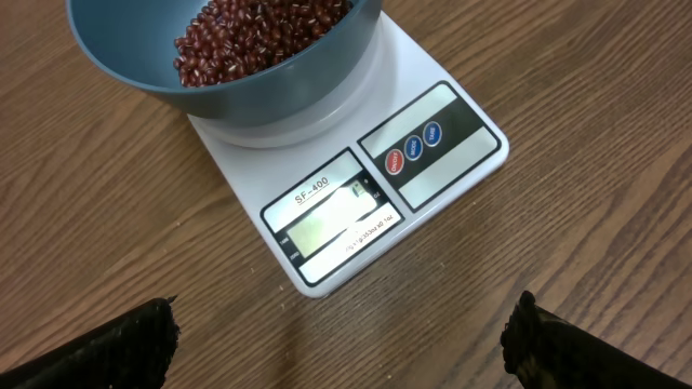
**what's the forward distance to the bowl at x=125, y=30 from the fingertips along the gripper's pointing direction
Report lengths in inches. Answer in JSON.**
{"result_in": 5.8}

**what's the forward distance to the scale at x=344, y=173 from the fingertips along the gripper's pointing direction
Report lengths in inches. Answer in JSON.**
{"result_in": 4.9}

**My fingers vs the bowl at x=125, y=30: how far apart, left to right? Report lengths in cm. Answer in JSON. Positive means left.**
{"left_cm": 12.6}

